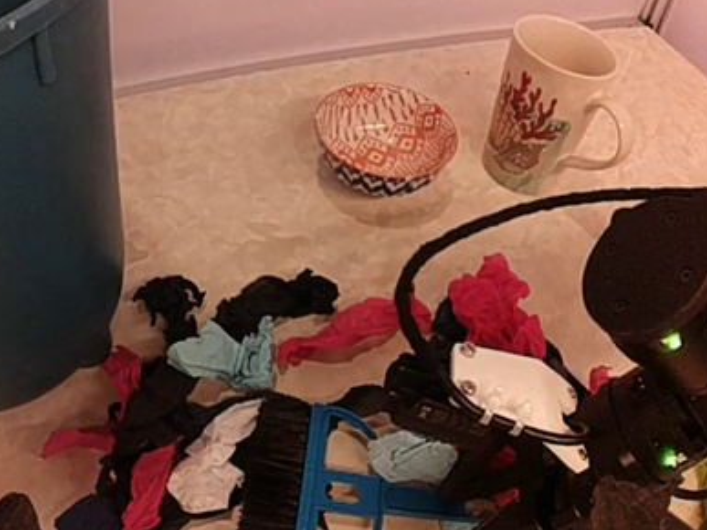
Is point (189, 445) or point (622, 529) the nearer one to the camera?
point (622, 529)

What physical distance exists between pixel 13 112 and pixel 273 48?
0.48 meters

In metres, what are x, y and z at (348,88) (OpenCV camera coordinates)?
(-0.004, -0.150, 0.536)

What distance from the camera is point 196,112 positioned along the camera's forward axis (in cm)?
57.7

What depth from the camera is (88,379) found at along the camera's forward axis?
397mm

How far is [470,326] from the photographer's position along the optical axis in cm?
42.7

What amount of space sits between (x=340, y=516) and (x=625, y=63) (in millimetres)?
667

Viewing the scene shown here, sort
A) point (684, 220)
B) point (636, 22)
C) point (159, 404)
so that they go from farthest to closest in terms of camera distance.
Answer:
point (636, 22)
point (159, 404)
point (684, 220)

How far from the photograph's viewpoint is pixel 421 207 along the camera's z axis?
0.54 meters

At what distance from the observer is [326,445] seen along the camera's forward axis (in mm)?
371

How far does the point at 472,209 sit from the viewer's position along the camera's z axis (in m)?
0.55

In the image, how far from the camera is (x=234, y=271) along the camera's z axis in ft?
1.54

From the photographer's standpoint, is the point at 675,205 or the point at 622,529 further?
the point at 675,205

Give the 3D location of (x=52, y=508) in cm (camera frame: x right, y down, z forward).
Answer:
(-17.6, 14.9, 33.9)

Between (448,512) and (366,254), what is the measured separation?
21.0 centimetres

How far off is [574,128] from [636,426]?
0.30 m

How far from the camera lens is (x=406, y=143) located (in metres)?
0.56

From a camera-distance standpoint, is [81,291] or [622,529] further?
[81,291]

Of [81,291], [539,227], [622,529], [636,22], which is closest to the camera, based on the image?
[622,529]

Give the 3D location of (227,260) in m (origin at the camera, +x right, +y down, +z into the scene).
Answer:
(-0.094, -0.003, 0.475)

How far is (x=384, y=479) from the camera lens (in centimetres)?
37.2

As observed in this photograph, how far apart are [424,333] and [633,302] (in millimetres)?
253
